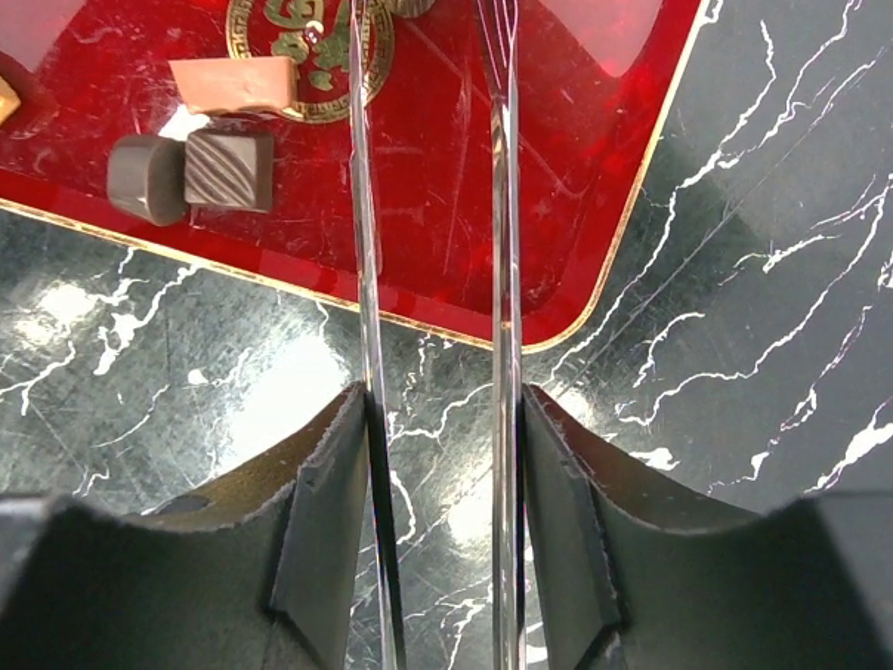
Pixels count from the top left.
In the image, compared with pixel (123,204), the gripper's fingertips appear lower.
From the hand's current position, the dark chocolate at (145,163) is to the left.
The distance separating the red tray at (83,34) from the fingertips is 16.5 centimetres.
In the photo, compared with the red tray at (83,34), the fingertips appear lower.
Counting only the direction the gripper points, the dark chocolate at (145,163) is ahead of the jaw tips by 6.7 centimetres.
